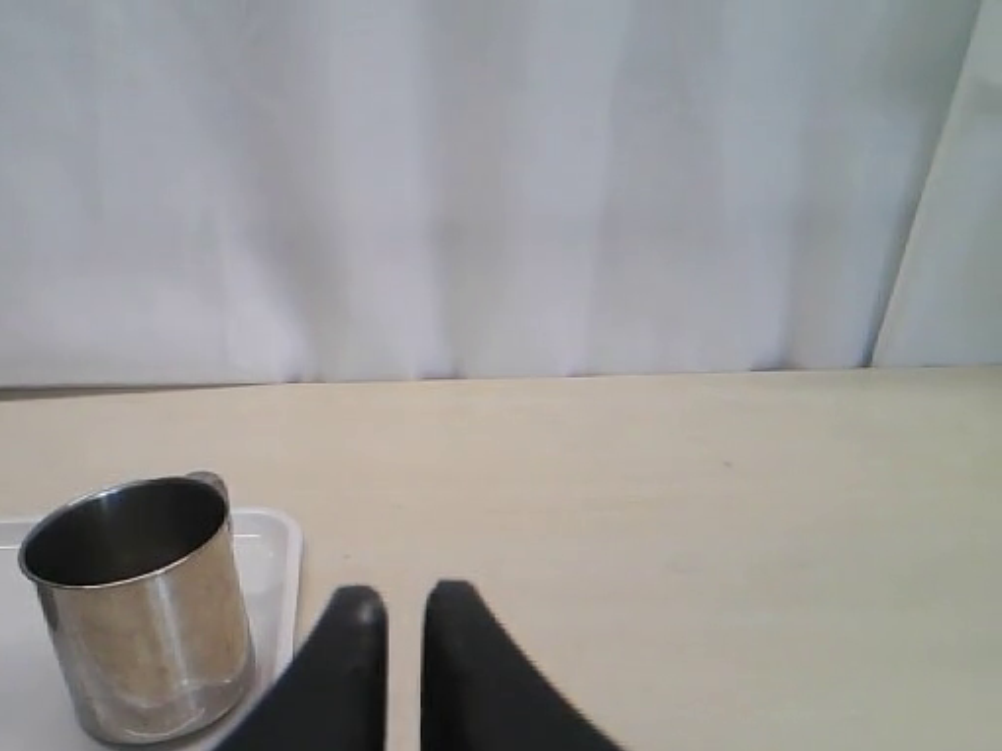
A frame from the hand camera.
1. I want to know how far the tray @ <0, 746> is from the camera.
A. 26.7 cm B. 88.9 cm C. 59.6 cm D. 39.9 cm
D. 39.9 cm
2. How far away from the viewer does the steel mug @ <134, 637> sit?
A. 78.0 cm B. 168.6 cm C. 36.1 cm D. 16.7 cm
C. 36.1 cm
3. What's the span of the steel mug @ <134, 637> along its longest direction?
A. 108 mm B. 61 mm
A. 108 mm
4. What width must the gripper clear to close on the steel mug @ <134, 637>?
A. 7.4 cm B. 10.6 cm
A. 7.4 cm
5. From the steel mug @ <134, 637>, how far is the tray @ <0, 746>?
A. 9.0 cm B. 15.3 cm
A. 9.0 cm
